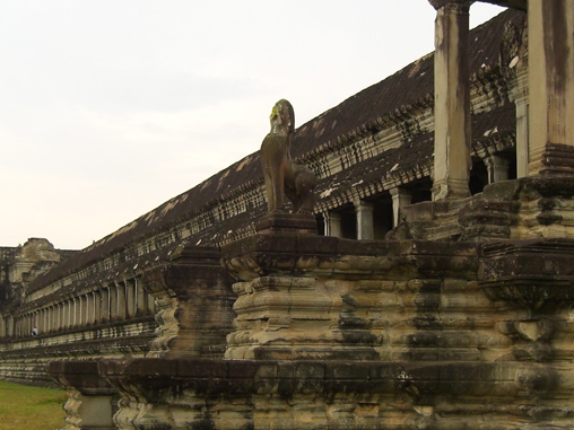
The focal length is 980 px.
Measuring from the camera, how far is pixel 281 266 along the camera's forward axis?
908 centimetres

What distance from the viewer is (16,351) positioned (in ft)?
188

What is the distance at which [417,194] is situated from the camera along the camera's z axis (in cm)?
1939

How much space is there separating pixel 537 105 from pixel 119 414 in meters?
5.09

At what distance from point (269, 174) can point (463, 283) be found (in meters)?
2.24

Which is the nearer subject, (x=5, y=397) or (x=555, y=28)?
(x=555, y=28)

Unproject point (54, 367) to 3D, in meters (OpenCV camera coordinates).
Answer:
(-2.84, 1.87, 11.84)

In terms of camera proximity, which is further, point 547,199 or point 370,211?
point 370,211

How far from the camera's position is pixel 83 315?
46454mm

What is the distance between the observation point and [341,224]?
74.2 feet

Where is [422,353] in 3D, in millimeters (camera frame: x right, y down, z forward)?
(1251, 1290, 9100)

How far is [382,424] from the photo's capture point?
8.78m

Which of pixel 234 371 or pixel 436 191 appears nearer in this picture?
pixel 234 371

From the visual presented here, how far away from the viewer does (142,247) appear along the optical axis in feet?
136

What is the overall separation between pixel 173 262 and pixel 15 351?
47.0 metres

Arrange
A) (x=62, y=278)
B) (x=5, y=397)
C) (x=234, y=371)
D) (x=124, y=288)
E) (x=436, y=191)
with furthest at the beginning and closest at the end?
1. (x=62, y=278)
2. (x=124, y=288)
3. (x=5, y=397)
4. (x=436, y=191)
5. (x=234, y=371)

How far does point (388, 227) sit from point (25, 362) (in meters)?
34.5

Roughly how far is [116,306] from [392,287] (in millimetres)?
32226

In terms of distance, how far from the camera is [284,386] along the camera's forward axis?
336 inches

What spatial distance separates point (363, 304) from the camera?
9.25 meters

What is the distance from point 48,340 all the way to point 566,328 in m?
45.3

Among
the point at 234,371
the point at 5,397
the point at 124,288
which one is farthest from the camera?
the point at 124,288

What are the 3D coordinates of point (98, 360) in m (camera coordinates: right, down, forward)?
(-1.84, 1.43, 9.50)
